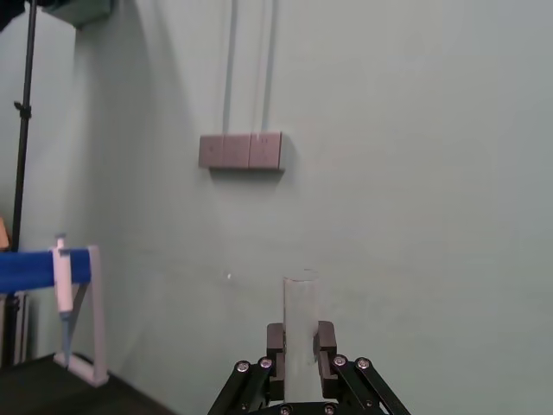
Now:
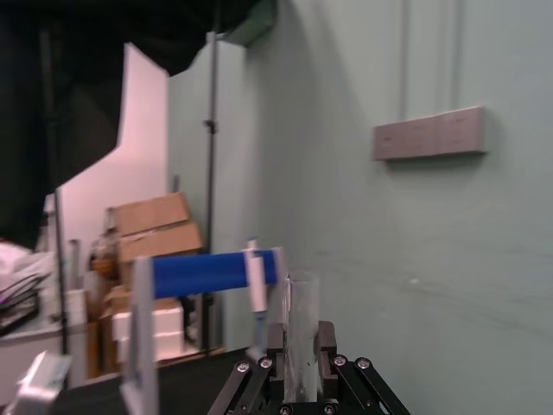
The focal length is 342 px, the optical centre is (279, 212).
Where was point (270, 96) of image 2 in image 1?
[104, 87]
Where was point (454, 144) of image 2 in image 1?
[261, 161]
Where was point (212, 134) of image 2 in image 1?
[25, 119]
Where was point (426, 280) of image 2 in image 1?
[237, 275]
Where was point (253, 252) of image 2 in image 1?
[61, 251]
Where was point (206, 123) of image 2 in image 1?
[18, 106]
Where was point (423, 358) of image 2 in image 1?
[233, 343]
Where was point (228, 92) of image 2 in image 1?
[54, 71]
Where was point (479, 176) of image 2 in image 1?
[279, 189]
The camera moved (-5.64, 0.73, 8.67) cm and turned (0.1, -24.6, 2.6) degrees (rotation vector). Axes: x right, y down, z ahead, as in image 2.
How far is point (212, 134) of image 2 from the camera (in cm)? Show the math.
Match in image 1: (25, 119)
Lens distortion: small
Corrected for the turn = (25, 119) rotated by (-0.1, 24.6, -2.6) degrees = (203, 143)
Shift in x = 203 - 212 = -9 px, too small to triangulate
Depth by eye ≈ 113.1 cm
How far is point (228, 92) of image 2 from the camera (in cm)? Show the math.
Match in image 1: (54, 71)
Lens distortion: small
Corrected for the turn = (54, 71) rotated by (-0.1, 24.6, -2.6) degrees = (222, 100)
Shift in y = 100 - 92 = 8 px, too small to triangulate
Depth by eye ≈ 165.3 cm
